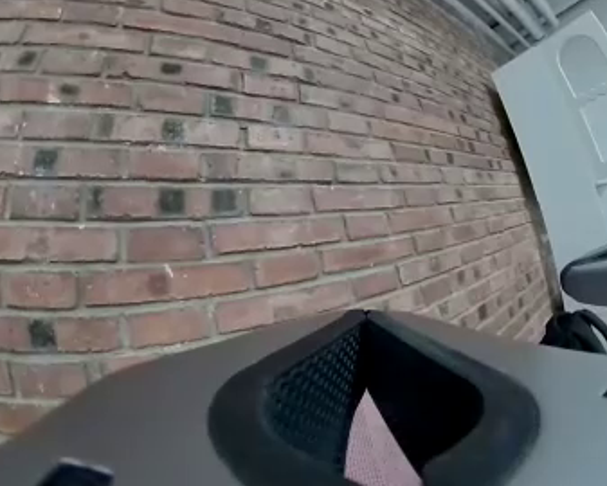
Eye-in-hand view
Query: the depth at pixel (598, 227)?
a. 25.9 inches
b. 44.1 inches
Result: a.
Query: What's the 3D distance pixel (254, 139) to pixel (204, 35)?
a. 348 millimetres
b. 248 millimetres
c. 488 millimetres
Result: b.
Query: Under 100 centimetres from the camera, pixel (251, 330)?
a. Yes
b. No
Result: a.
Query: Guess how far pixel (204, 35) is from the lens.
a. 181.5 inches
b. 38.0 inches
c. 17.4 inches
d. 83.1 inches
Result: c.
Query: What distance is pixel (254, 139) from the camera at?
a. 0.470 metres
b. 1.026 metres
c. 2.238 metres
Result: a.
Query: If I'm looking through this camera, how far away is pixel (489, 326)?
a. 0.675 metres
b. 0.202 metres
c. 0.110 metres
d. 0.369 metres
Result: a.
